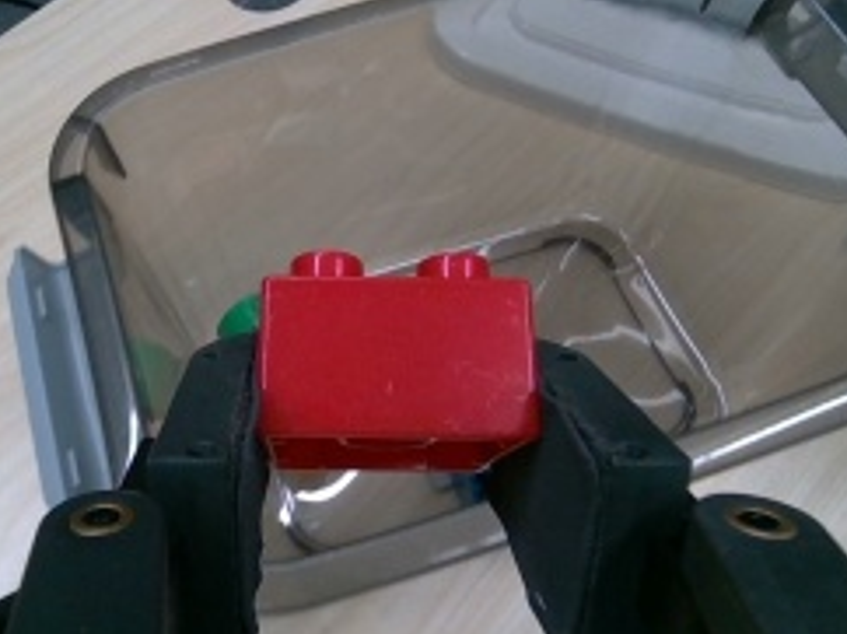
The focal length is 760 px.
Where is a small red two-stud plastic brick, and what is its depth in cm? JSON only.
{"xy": [393, 352], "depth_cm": 9.1}
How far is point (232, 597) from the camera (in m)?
0.076
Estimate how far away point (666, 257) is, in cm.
34.0
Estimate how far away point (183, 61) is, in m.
0.228
